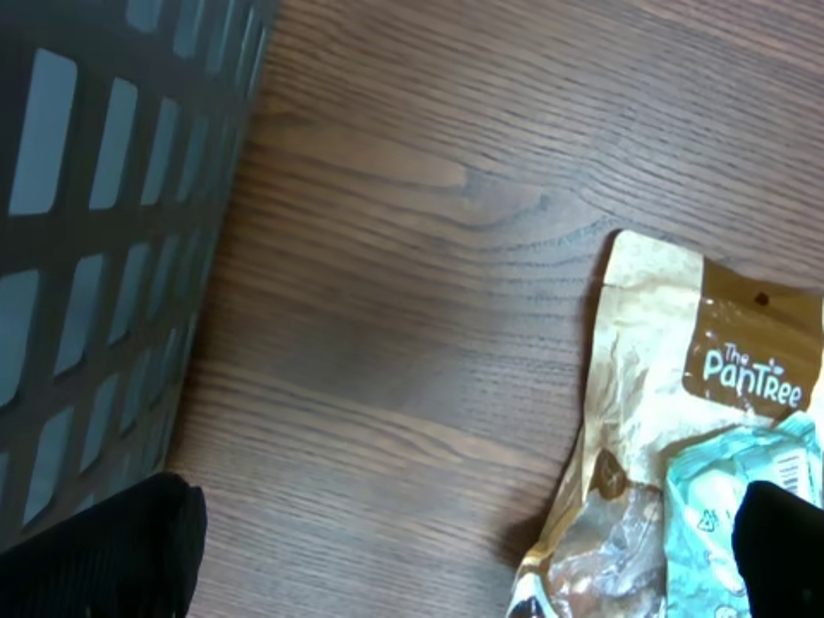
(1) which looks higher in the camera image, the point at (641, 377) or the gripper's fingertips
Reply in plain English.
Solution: In the camera image, the point at (641, 377) appears higher than the gripper's fingertips.
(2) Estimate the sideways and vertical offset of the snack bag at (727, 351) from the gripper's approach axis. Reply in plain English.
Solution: You'd move 12.0 cm right and 5.4 cm down.
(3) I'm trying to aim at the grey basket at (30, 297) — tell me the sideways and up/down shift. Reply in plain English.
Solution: About 8.5 cm left and 2.6 cm up.
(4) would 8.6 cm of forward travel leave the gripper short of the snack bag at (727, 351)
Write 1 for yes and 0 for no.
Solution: 1
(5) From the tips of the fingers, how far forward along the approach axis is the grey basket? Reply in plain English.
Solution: About 2.8 cm.
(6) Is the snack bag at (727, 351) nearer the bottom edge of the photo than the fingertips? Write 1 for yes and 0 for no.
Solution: 0.
